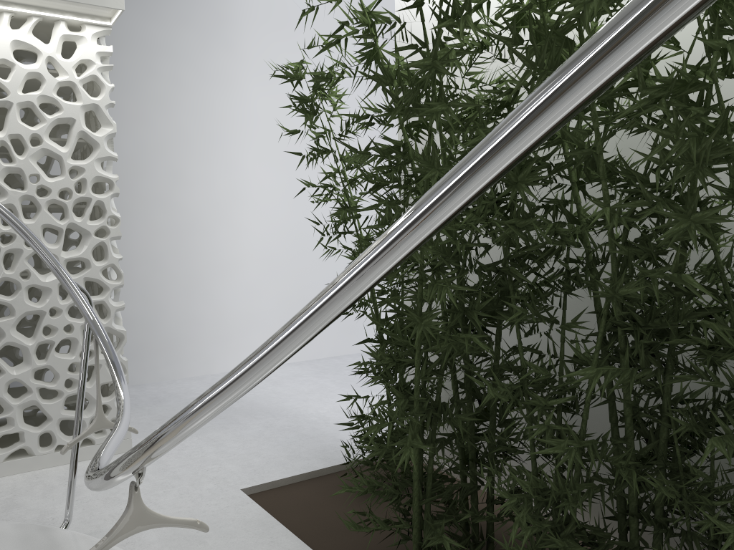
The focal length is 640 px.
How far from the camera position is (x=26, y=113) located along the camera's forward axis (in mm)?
5324

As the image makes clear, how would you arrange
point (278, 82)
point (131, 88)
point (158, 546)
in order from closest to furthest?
point (158, 546) < point (131, 88) < point (278, 82)

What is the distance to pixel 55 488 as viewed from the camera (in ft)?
13.4

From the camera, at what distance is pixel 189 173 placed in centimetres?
720

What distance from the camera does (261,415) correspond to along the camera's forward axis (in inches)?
222

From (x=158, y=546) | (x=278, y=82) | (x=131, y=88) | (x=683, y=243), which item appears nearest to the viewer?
(x=683, y=243)

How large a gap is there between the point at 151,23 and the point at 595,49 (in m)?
7.17

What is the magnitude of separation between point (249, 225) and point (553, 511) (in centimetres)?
583

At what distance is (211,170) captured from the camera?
734 centimetres

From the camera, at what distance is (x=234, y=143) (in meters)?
7.49

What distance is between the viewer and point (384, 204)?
7.82 ft

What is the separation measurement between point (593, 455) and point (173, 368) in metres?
5.76

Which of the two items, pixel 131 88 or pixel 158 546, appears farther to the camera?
pixel 131 88

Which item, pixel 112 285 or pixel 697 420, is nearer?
pixel 697 420

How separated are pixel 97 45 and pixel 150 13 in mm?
2668

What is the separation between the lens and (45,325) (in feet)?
14.5

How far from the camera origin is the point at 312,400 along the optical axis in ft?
20.0

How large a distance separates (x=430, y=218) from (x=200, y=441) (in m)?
4.44

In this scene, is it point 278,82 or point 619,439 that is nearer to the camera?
point 619,439

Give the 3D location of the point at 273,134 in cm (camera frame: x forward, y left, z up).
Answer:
(775, 114, 172)

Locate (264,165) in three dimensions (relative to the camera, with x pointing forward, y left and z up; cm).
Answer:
(770, 124, 132)

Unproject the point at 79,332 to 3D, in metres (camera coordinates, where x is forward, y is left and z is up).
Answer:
(4.54, 2.05, -0.41)

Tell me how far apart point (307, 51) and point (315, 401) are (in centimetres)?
443
